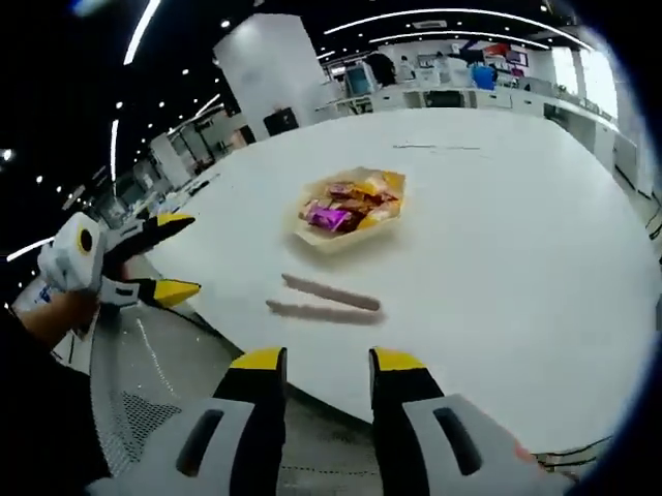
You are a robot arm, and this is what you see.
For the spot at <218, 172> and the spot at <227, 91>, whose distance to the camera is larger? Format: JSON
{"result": "spot at <227, 91>"}
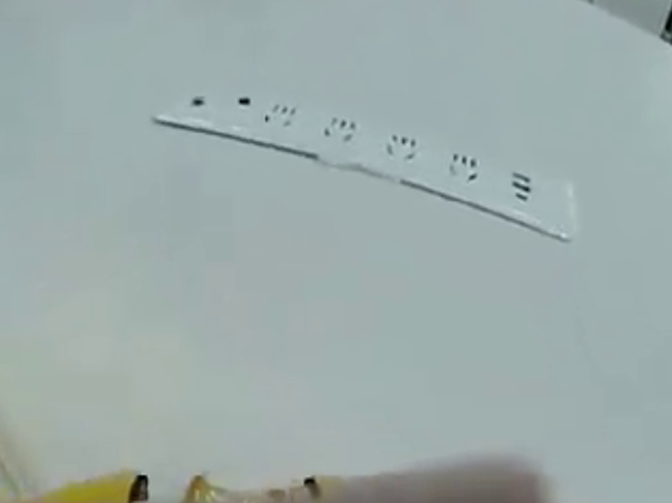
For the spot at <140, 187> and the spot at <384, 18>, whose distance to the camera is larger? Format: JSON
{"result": "spot at <384, 18>"}
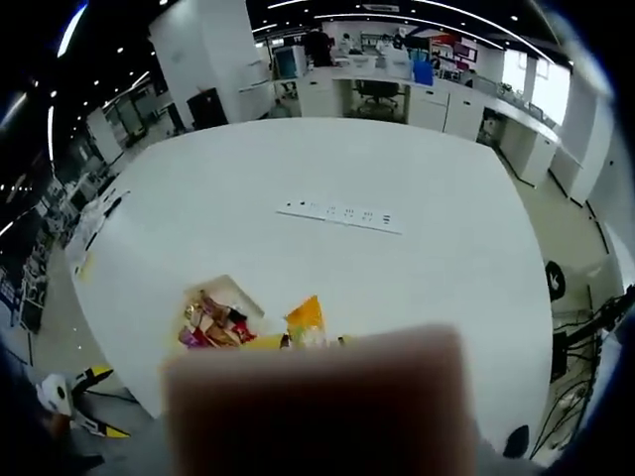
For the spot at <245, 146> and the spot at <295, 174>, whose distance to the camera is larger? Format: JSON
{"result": "spot at <245, 146>"}
